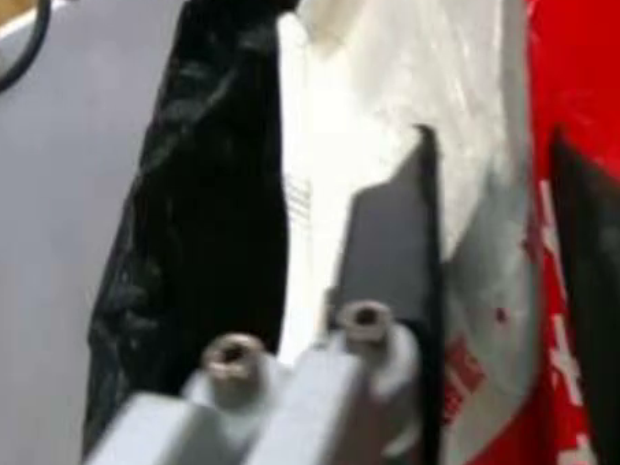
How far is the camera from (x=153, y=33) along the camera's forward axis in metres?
0.492

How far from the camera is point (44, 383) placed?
0.609 metres

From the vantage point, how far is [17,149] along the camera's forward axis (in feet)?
1.717

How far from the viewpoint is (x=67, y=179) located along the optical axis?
0.534m

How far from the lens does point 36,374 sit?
0.604 meters

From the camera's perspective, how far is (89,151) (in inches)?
20.64

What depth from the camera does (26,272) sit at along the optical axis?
1.855 feet

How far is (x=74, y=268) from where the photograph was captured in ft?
1.849
